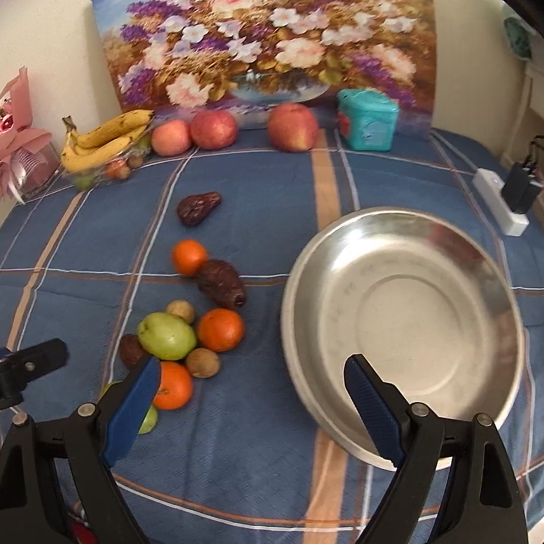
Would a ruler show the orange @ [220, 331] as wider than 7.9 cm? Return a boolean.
False
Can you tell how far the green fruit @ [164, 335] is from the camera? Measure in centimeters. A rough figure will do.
18 cm.
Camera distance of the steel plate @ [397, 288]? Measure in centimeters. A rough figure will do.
22 cm.
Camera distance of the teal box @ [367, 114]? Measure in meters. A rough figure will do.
0.27 m.
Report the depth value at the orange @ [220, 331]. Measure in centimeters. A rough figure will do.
19 cm.
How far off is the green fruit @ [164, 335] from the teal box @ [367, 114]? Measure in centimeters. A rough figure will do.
37 cm.
